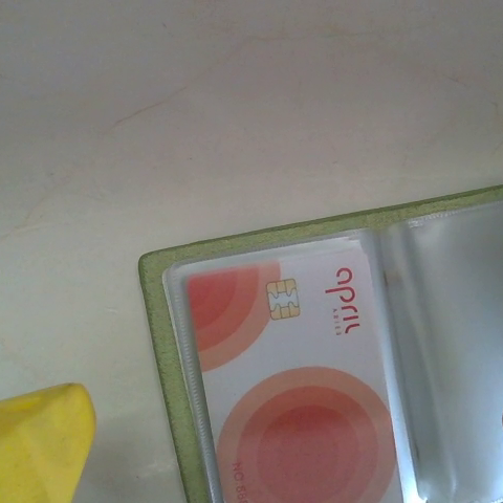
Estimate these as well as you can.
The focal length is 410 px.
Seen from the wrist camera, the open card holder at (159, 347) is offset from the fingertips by 4.2 centimeters left.
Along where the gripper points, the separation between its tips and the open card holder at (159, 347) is 3.2 centimeters.
